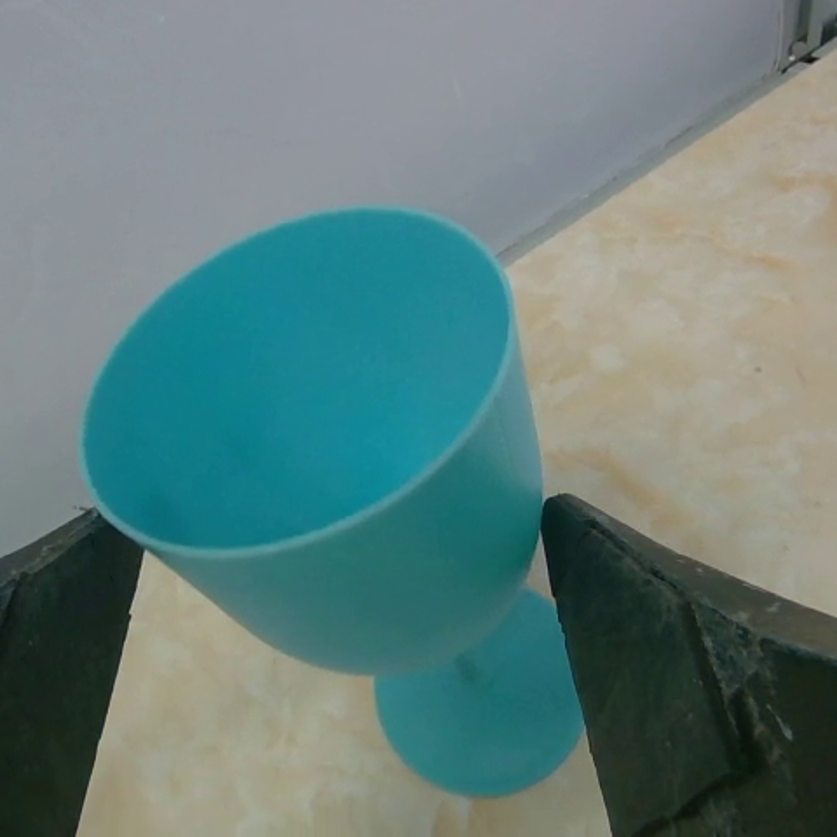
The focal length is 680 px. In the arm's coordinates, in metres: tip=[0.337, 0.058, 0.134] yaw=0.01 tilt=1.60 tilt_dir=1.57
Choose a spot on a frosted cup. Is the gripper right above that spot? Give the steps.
Frosted cup: pixel (309, 431)
Going straight down, the gripper lands at: (453, 695)
Offset right in the image ≈ -0.010 m
Offset up in the image ≈ 0.027 m
Image right, in the arm's axes = (cos(yaw), sin(yaw)) = (cos(0.01), sin(0.01)) = (1.000, 0.010)
Image up, in the arm's axes = (-sin(yaw), cos(yaw)) = (-0.010, 1.000)
Move = offset right * image right + offset up * image up = -0.010 * (1.000, 0.010) + 0.027 * (-0.010, 1.000) = (-0.010, 0.027) m
Target = tip + move = (0.337, 0.058) + (-0.010, 0.027) = (0.327, 0.085) m
Distance to move = sqrt((-0.010)^2 + 0.027^2) = 0.029 m
Lined up (within 0.02 m)? 0.029 >= 0.02, so no
